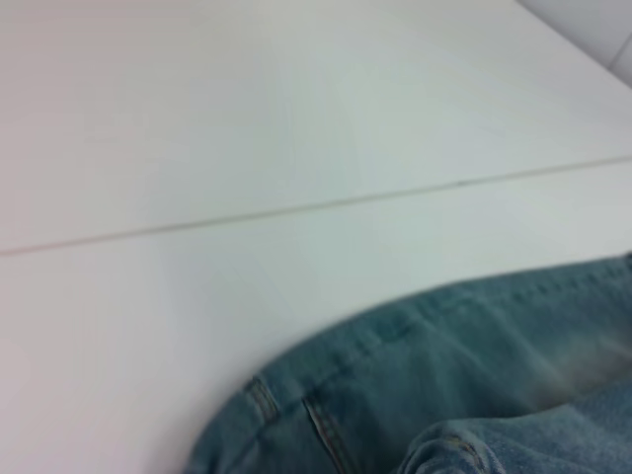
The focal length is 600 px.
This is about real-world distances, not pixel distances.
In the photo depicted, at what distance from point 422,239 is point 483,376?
0.440 ft

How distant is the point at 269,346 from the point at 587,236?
34.4 centimetres

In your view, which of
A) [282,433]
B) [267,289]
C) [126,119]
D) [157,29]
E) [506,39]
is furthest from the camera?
[506,39]

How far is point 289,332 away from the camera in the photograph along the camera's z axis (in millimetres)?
366

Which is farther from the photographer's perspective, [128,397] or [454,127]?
[454,127]

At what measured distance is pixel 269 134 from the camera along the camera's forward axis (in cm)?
51.5

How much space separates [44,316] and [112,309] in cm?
3.4

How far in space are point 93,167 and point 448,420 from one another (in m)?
0.286

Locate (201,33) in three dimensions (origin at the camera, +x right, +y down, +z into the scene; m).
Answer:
(-0.108, -0.208, 0.609)

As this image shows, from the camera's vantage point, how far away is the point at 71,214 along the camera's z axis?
0.383 m

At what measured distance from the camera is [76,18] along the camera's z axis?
55.7 cm

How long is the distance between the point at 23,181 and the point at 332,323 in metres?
0.220

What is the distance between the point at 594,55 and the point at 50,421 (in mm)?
945

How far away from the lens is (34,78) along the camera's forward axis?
473 millimetres

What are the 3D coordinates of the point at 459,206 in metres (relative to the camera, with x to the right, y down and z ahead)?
(0.130, -0.029, 0.523)

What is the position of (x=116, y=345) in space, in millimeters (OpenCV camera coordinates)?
(-104, 57, 327)

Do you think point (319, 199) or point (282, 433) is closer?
point (282, 433)

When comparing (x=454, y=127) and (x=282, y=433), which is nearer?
(x=282, y=433)

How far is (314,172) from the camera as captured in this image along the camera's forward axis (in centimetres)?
49.5

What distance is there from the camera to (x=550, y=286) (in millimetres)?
466

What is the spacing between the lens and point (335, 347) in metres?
0.348

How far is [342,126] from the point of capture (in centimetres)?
56.1

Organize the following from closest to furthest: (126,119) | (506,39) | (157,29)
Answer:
(126,119)
(157,29)
(506,39)
